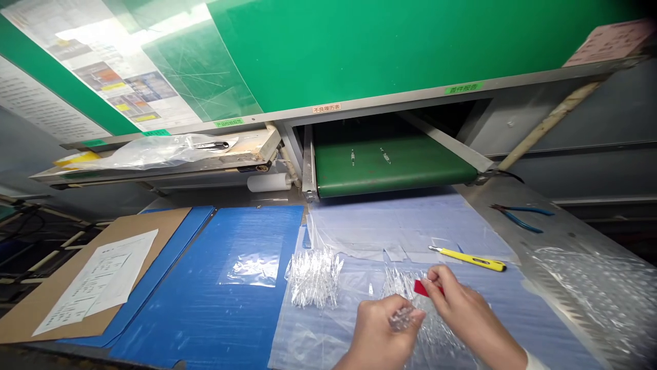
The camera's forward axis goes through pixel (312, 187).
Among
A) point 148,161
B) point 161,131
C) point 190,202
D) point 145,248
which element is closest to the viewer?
point 148,161

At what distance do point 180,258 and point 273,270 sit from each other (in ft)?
1.095

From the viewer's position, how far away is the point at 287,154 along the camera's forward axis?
1.852 feet

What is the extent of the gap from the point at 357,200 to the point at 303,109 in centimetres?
40.3

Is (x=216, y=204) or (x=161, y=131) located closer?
(x=161, y=131)

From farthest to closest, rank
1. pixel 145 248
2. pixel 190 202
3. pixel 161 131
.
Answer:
pixel 190 202 → pixel 145 248 → pixel 161 131

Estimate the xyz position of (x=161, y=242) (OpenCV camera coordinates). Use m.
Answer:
(-0.544, 0.264, 0.582)

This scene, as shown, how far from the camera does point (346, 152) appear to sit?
0.589 m

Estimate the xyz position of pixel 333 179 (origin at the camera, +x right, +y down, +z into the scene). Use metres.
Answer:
(0.064, -0.030, 0.488)

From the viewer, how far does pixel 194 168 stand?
421mm

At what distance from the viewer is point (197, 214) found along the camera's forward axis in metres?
0.677

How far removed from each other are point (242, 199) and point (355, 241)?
517 mm

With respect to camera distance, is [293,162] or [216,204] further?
[216,204]

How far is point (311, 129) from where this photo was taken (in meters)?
0.813

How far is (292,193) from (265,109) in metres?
0.427

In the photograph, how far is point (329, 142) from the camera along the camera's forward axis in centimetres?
68.3

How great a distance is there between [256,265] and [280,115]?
543 millimetres

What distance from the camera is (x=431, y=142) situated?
21.93 inches

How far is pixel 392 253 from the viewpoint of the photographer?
0.407m

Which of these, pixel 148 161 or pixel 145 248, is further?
pixel 145 248

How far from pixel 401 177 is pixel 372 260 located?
302mm

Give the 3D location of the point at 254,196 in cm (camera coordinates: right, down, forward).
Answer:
(-25.5, 5.5, 70.9)

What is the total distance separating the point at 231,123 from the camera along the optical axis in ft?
1.477
